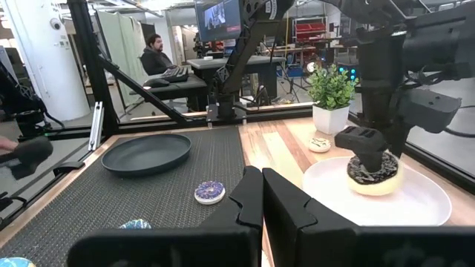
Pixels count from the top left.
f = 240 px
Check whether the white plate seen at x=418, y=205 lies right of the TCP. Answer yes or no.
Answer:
Yes
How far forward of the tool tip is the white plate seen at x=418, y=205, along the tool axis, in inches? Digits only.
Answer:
7
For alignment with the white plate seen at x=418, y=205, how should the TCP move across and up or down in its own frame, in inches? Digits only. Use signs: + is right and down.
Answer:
9, 6
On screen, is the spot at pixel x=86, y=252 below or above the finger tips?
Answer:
Below
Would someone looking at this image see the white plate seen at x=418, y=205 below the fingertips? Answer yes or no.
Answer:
Yes
